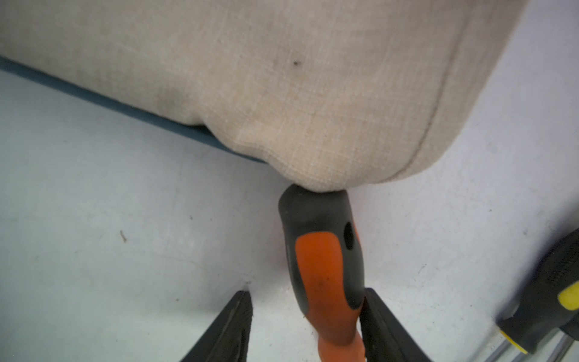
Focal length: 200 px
Query: Compute the depth of pixel (474, 280) in camera coordinates. No need to be exact.
Result: 12 centimeters
Query: Depth to pixel (353, 323), please. No need to be exact.
Result: 8 centimeters
Query: How far into the scene is pixel (536, 179), counting from the camera? No need to be exact.
Result: 11 centimeters
Query: Figure out whether pixel (362, 315) or pixel (215, 345) is nearer the camera.
Result: pixel (215, 345)
Query: Find the depth of pixel (69, 261). No need to be exact.
Result: 8 centimeters
Query: In this picture, how far from the camera is pixel (343, 86)? No need to be exact.
Result: 6 centimeters
